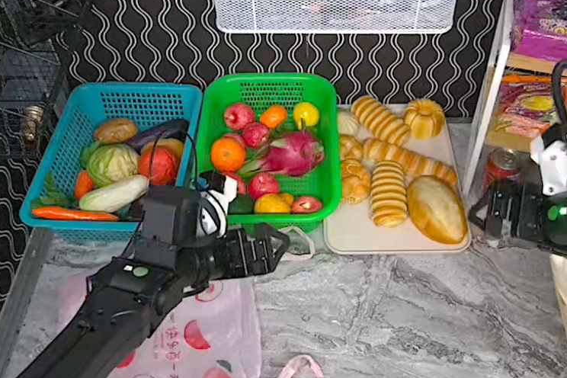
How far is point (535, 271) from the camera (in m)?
1.005
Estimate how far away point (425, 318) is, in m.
0.948
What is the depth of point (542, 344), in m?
0.919
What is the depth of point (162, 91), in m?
1.156
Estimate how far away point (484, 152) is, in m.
1.024
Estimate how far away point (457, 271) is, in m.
1.005
